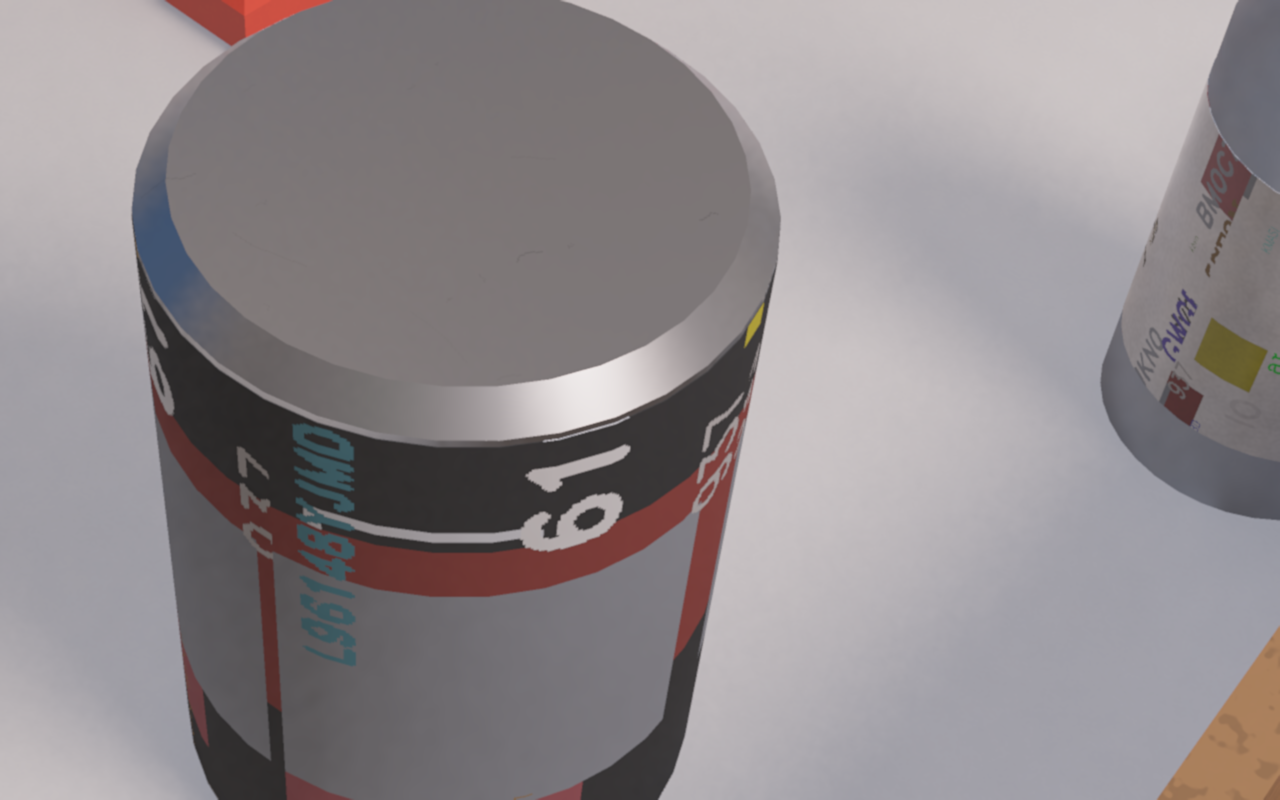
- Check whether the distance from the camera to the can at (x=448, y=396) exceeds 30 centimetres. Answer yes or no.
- no
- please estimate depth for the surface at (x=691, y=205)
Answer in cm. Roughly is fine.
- Somewhere near 25 centimetres.
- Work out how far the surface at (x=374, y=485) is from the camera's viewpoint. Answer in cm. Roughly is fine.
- About 24 centimetres.
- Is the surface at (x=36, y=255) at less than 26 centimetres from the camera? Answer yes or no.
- no
